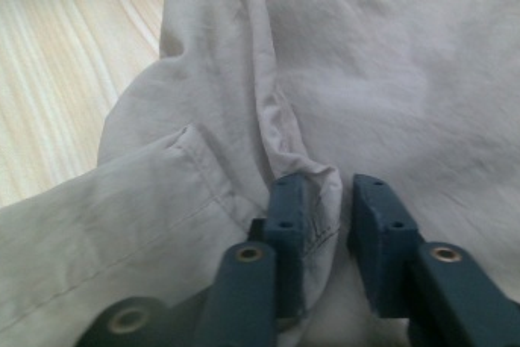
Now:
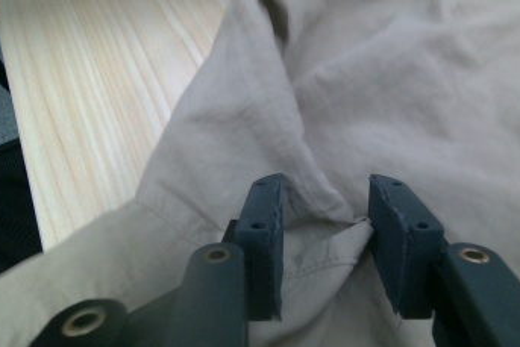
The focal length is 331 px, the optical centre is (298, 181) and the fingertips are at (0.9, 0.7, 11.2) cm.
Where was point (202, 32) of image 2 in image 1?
[144, 1]
